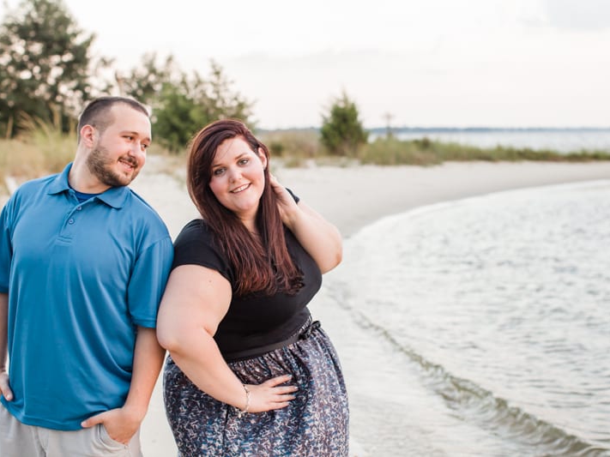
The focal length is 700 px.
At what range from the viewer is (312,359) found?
98.6 inches

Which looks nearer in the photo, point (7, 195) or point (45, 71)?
point (7, 195)

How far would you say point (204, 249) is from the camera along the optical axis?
2.28m

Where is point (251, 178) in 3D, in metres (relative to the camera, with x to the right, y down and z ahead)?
(-0.18, -0.17, 2.43)

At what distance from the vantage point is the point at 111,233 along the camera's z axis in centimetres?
212

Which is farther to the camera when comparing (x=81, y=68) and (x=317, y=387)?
(x=81, y=68)

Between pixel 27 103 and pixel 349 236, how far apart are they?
19553 mm

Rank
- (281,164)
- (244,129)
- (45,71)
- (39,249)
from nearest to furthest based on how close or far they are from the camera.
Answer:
1. (39,249)
2. (244,129)
3. (281,164)
4. (45,71)

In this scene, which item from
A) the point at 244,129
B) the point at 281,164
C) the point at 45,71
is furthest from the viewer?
the point at 45,71

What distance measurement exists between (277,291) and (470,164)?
925 inches

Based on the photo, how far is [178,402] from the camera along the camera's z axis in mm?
2430

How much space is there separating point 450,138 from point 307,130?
7650mm

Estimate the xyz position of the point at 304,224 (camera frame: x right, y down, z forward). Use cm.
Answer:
(0, -2, 259)

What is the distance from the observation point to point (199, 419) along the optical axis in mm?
2384

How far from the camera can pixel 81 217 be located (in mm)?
2136

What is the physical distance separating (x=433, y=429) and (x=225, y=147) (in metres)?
2.92

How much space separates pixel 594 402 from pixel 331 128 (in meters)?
19.0

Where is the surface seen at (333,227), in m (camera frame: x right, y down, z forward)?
(0.11, 0.00, 2.70)

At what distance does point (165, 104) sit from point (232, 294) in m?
16.0

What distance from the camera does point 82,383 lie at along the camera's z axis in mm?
2118

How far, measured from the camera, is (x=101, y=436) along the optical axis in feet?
7.03

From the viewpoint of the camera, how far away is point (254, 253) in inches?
92.9

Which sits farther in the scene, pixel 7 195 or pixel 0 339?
pixel 7 195
